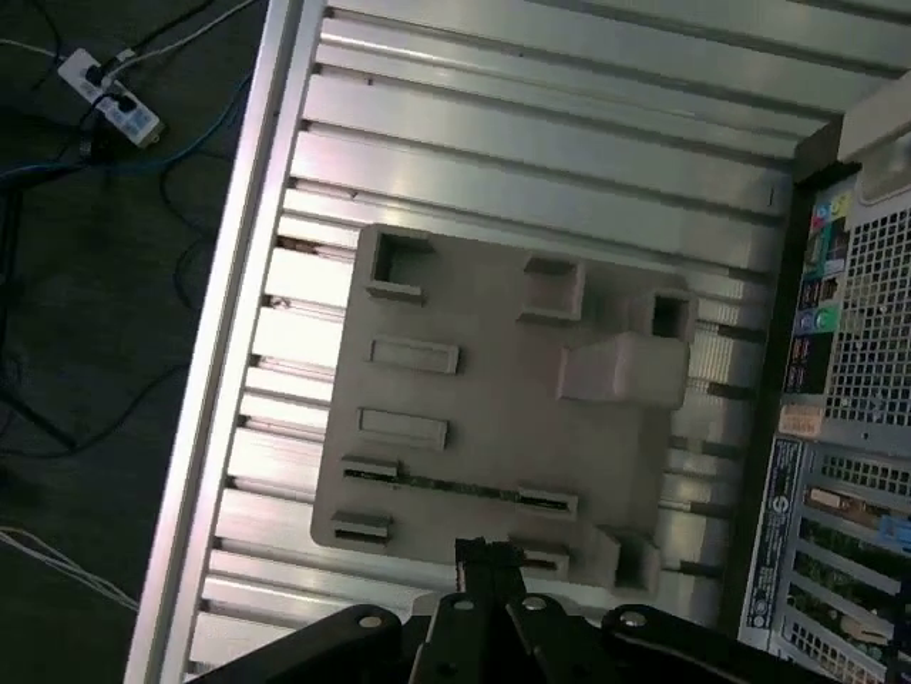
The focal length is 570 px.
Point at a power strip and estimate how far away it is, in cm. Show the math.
Location: (108, 104)
Edge pixels: (68, 59), (155, 140)
Span in pixels = sqrt((155 - 68)^2 + (140 - 59)^2) = 119 px
Real span: about 23.3 cm
Depth = focal length * real span / span in pixels = 570 * 23.3 / 119 = 111.6 cm
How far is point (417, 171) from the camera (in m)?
0.373
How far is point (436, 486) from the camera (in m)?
0.353
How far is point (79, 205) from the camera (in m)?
1.182
